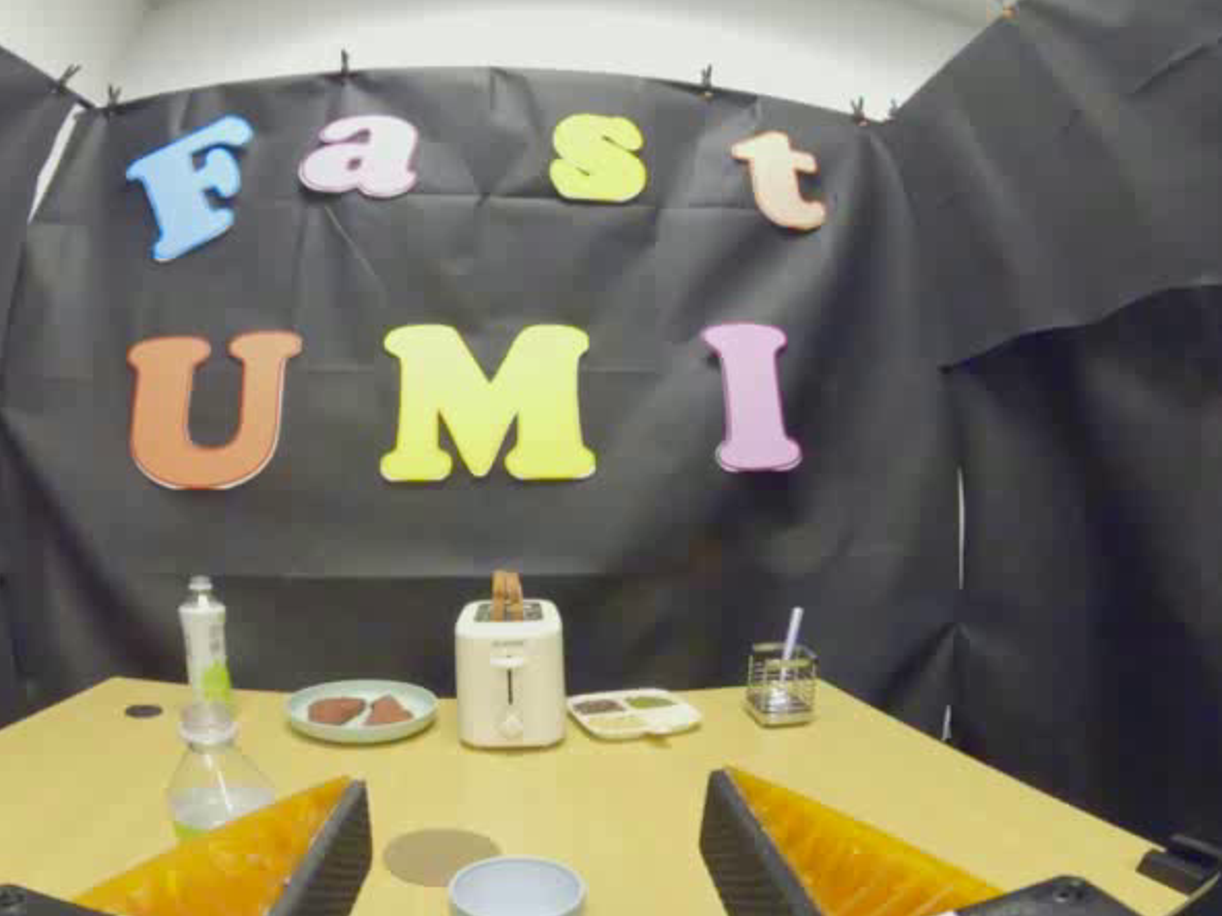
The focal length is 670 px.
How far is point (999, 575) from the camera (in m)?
0.99
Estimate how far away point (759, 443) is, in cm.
110.4
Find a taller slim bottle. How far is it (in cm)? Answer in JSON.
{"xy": [205, 642], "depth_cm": 77.3}
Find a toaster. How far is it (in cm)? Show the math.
Location: (509, 673)
Opposite edges: (455, 675), (563, 671)
Size in the image = √((563 − 455)² + (675 − 671)²) = 108 px
True size ≈ 12.4 cm
Depth = focal length × true size / size in the image = 670 × 12.4 / 108 = 76.9 cm
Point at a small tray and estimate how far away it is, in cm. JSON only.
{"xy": [633, 714], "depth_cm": 82.7}
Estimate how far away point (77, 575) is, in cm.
95.3
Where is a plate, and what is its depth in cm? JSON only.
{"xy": [360, 712], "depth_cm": 84.2}
